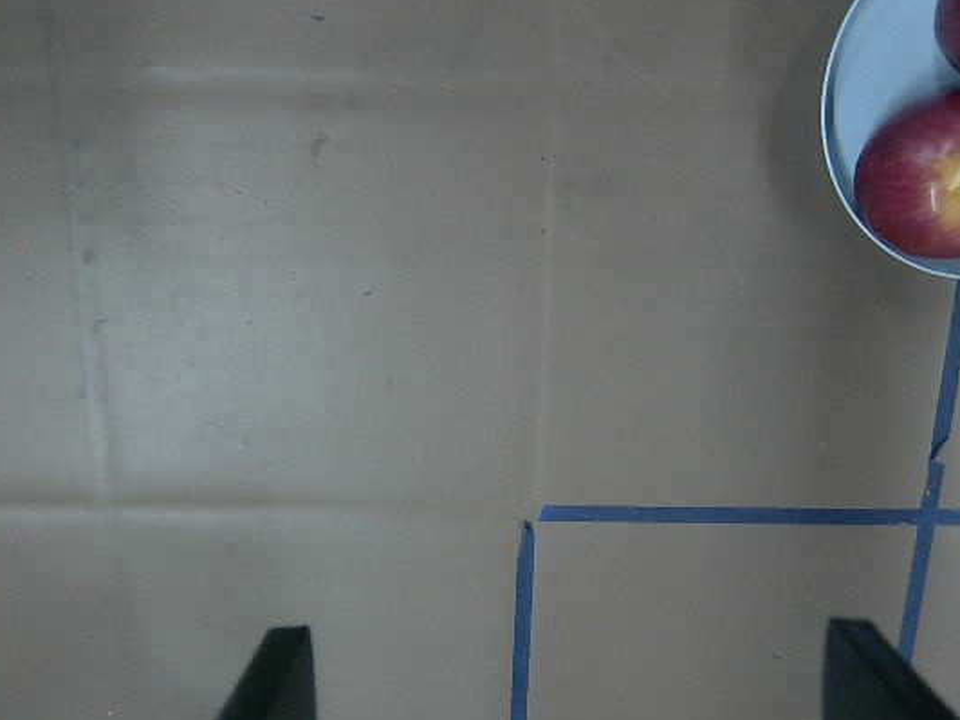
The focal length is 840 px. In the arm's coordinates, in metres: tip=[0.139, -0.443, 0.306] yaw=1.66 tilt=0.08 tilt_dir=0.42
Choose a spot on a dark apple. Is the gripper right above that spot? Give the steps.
Dark apple: at (950, 186)
Going straight down, the gripper lands at: (512, 350)
Offset right in the picture ≈ 0.197 m
Offset up in the picture ≈ 0.083 m
Picture right, in the arm's axes = (cos(yaw), sin(yaw)) = (cos(1.66), sin(1.66)) = (-0.089, 0.996)
Picture up, in the arm's axes = (-sin(yaw), cos(yaw)) = (-0.996, -0.089)
Move = offset right * picture right + offset up * picture up = 0.197 * (-0.089, 0.996) + 0.083 * (-0.996, -0.089) = (-0.100, 0.189) m
New position = tip + move = (0.139, -0.443) + (-0.100, 0.189) = (0.039, -0.254) m
Length of the move = sqrt((-0.100)^2 + 0.189^2) = 0.214 m
Lined up (within 0.02 m)? 0.214 >= 0.02, so no
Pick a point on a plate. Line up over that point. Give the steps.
Plate: at (885, 65)
Going straight down, the gripper lands at: (512, 350)
Offset right in the picture ≈ 0.192 m
Offset up in the picture ≈ 0.144 m
Picture right, in the arm's axes = (cos(yaw), sin(yaw)) = (cos(1.66), sin(1.66)) = (-0.089, 0.996)
Picture up, in the arm's axes = (-sin(yaw), cos(yaw)) = (-0.996, -0.089)
Move = offset right * picture right + offset up * picture up = 0.192 * (-0.089, 0.996) + 0.144 * (-0.996, -0.089) = (-0.161, 0.178) m
New position = tip + move = (0.139, -0.443) + (-0.161, 0.178) = (-0.022, -0.265) m
Length of the move = sqrt((-0.161)^2 + 0.178^2) = 0.240 m
Lined up before moving (within 0.02 m)? 0.240 >= 0.02, so no
